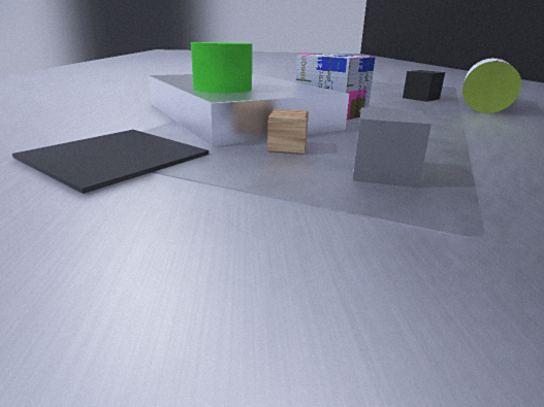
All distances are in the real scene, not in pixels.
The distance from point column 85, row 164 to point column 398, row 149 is 0.182 m.
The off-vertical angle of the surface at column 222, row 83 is 0 degrees.
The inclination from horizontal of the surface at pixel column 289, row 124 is 89 degrees.
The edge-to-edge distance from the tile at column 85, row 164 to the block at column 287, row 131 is 0.041 m.
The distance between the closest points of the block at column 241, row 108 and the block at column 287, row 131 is 0.009 m.
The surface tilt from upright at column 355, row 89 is 0 degrees.
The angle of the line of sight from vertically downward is 65 degrees.
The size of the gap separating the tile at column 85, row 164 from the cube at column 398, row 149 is 0.098 m.
